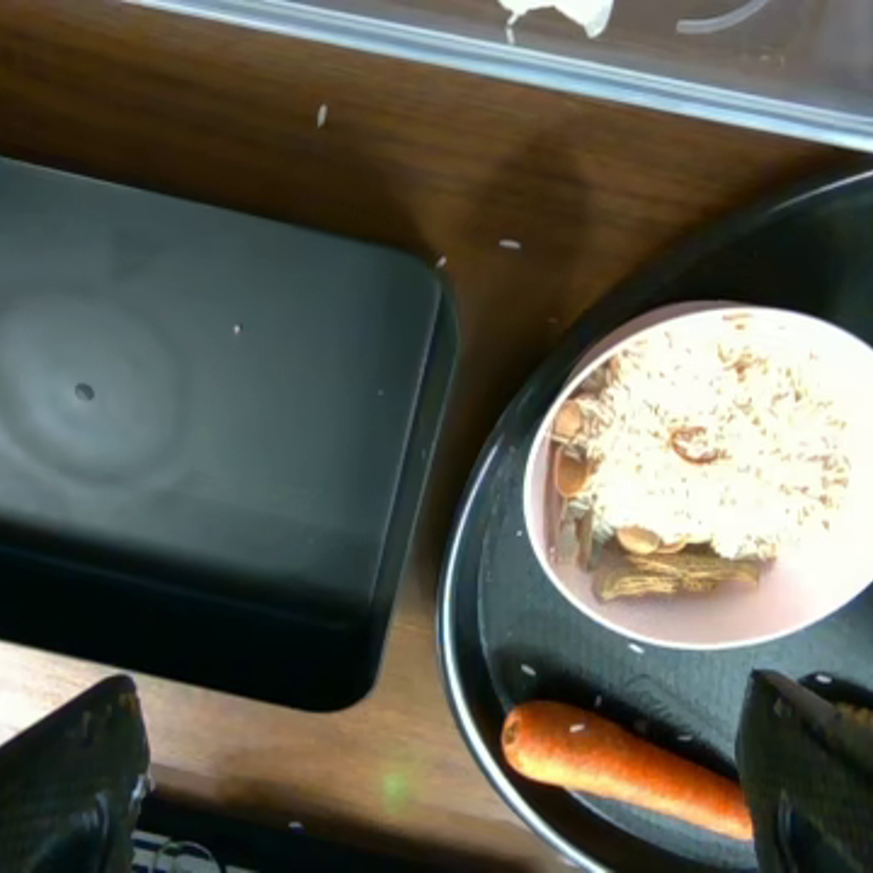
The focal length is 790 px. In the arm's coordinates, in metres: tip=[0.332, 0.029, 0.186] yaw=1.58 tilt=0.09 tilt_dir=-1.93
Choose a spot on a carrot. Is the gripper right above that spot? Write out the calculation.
Carrot: pixel (573, 750)
Going straight down, the gripper lands at: (496, 306)
Error right in the picture: about 0.038 m
Error up in the picture: about -0.178 m
Picture right, in the arm's axes = (cos(yaw), sin(yaw)) = (cos(1.58), sin(1.58)) = (-0.009, 1.000)
Picture up, in the arm's axes = (-sin(yaw), cos(yaw)) = (-1.000, -0.009)
Move = error right * picture right + error up * picture up = 0.038 * (-0.009, 1.000) + (-0.178) * (-1.000, -0.009) = (0.178, 0.040) m
New position = tip + move = (0.332, 0.029) + (0.178, 0.040) = (0.510, 0.069) m
Length of the move = sqrt(0.178^2 + 0.040^2) = 0.182 m
Lined up (within 0.02 m)? 0.182 >= 0.02, so no
